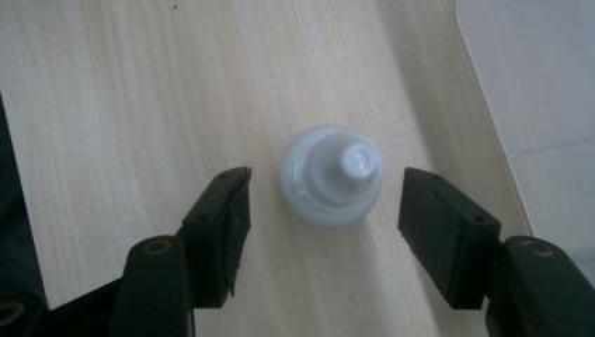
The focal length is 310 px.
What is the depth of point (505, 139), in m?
0.141
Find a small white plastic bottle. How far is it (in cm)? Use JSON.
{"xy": [331, 176], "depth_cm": 13.1}
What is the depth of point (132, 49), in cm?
14.0
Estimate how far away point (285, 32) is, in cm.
14.3
